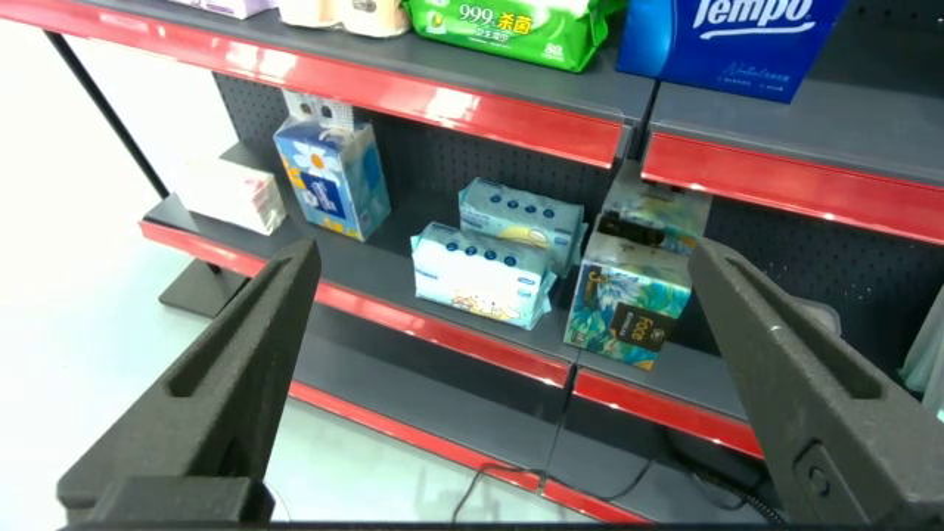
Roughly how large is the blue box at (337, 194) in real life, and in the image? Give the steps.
Actual size ~ 18.9 cm
Endpoints: (321, 126), (347, 235)
Size in pixels = sqrt((347 - 321)**2 + (235 - 126)**2) = 112 px
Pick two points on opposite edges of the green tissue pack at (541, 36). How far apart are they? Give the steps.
Actual size ~ 18.1 cm
Endpoints: (424, 36), (605, 36)
Size in pixels = 605 - 424 = 181 px
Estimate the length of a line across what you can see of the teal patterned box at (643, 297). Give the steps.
Actual size ~ 12.5 cm
Endpoints: (580, 277), (681, 310)
Size in pixels = sqrt((681 - 580)**2 + (310 - 277)**2) = 106 px
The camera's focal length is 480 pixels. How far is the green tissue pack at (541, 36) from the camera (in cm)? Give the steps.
Distance = focal length * actual size / size in pixels = 480 * 18.1 / 181 = 48.0 cm
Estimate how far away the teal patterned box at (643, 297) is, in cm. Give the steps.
Distance = focal length * actual size / size in pixels = 480 * 12.5 / 106 = 56.6 cm
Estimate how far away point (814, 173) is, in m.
0.373
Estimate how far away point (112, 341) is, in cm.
132.9
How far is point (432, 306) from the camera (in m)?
0.755
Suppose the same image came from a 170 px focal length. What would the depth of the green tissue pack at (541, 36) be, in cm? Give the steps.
Distance = focal length * actual size / size in pixels = 170 * 18.1 / 181 = 17.0 cm
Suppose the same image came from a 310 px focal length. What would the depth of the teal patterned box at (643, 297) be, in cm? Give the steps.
Distance = focal length * actual size / size in pixels = 310 * 12.5 / 106 = 36.6 cm
